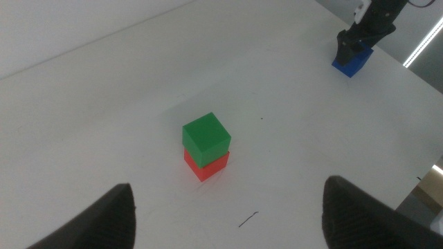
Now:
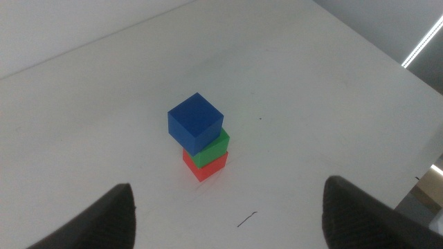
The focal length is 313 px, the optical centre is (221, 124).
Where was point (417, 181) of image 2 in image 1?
[419, 181]
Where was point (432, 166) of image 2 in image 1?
[433, 166]
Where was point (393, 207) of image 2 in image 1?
[394, 208]
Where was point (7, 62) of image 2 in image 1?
[8, 62]
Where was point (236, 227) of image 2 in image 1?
[237, 227]
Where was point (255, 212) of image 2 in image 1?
[256, 212]
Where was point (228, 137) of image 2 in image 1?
[229, 137]
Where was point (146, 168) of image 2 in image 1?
[147, 168]
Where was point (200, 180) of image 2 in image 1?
[201, 180]
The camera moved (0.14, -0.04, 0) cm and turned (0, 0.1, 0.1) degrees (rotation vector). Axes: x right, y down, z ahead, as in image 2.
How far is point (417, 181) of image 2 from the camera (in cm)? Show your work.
Same point in image 1: (419, 181)
Lens distortion: small
Corrected for the turn = (419, 181) rotated by (0, -0.1, -0.1) degrees = (418, 181)
Disparity in x = 418 - 417 = 1 px, too small to triangulate
Estimated depth ≈ 54.1 cm
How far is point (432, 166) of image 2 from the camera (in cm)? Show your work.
Same point in image 1: (433, 166)
Lens distortion: small
Corrected for the turn = (433, 166) rotated by (0, -0.1, -0.1) degrees = (432, 166)
Disparity in x = 432 - 432 = 0 px, too small to triangulate
Estimated depth ≈ 56.5 cm
